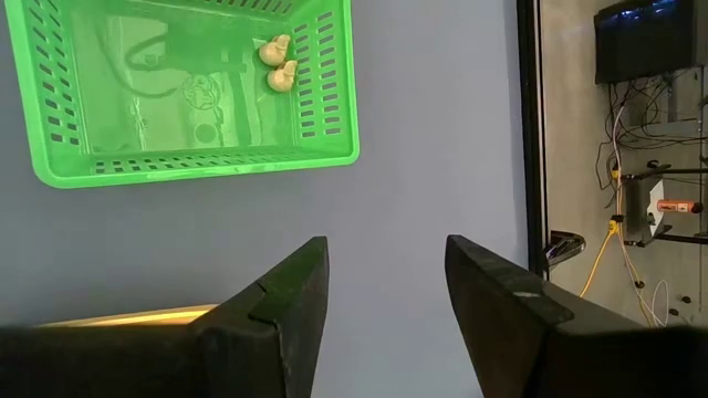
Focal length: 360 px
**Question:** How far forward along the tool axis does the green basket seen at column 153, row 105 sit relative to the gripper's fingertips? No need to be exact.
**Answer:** 4 inches

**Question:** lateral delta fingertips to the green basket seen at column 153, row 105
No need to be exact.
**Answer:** 5 inches left

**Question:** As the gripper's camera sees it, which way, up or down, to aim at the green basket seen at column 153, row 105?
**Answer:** Up

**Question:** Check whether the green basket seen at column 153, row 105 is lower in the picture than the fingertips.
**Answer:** No

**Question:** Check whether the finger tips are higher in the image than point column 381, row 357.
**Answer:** Yes

